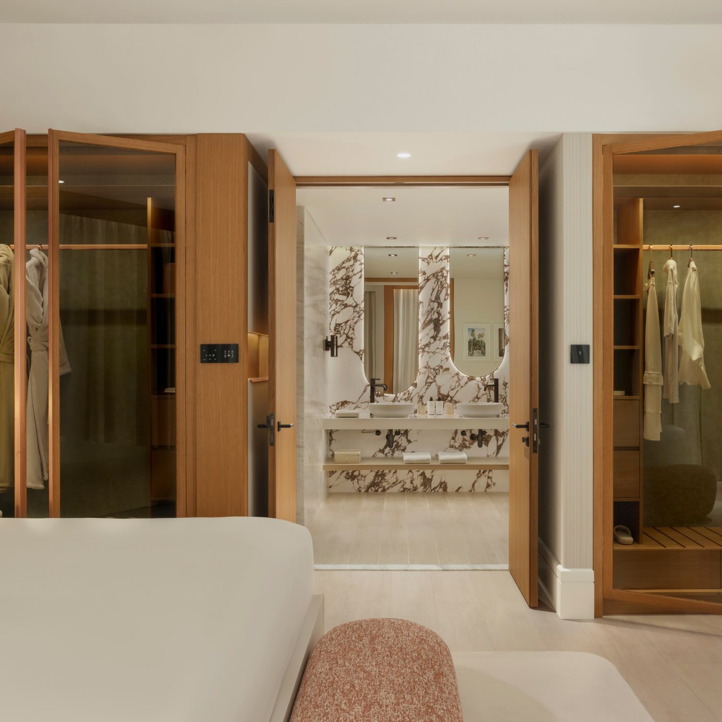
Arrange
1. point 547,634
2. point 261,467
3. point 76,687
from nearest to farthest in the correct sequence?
point 76,687 < point 547,634 < point 261,467

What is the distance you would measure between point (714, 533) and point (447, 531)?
187cm

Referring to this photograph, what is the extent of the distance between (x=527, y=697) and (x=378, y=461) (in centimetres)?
367

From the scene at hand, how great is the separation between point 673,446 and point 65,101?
11.3 feet

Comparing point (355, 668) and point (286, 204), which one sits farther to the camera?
point (286, 204)

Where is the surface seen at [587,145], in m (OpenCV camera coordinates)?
(1.11, -1.06, 2.69)

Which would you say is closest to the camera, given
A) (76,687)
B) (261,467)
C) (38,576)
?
(76,687)

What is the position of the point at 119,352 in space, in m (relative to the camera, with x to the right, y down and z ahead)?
(-1.13, -0.04, 2.57)

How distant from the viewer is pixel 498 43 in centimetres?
265

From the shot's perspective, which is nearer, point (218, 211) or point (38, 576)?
point (38, 576)

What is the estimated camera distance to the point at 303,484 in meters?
4.13

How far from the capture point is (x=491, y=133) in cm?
269

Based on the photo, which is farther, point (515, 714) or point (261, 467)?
point (261, 467)

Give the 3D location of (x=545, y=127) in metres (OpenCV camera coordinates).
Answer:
(0.90, -1.14, 2.67)

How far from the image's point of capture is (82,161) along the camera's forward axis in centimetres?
249

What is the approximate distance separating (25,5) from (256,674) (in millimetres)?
2938

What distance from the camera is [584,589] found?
2.70 meters

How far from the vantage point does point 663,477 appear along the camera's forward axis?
8.94 ft

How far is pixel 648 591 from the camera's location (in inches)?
107

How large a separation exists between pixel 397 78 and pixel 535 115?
2.27 ft

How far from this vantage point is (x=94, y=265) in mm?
2527

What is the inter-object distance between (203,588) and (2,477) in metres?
1.81

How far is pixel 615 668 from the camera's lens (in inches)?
72.3
